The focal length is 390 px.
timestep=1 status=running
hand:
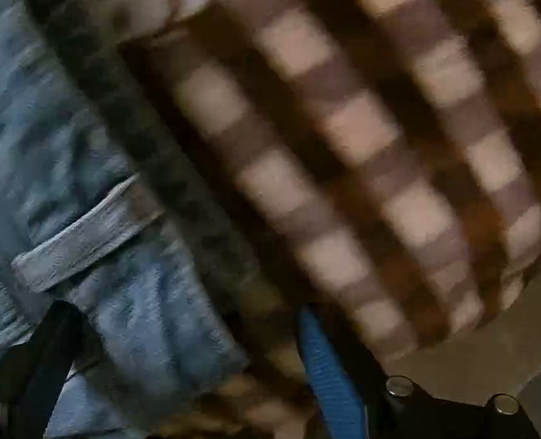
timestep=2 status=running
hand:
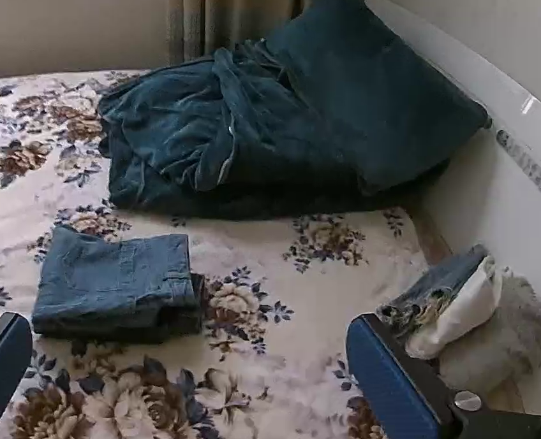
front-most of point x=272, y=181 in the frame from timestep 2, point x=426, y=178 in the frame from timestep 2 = point x=272, y=181 in the frame from timestep 2
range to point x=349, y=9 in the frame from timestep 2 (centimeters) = 108.3
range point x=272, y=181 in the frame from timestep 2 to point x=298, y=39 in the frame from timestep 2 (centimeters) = 51.5
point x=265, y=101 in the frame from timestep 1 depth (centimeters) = 9.7
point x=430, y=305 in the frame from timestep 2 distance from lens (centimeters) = 73.7
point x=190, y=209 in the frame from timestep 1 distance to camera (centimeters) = 10.1
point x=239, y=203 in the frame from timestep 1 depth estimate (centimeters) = 10.7
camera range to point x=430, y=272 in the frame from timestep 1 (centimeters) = 10.8
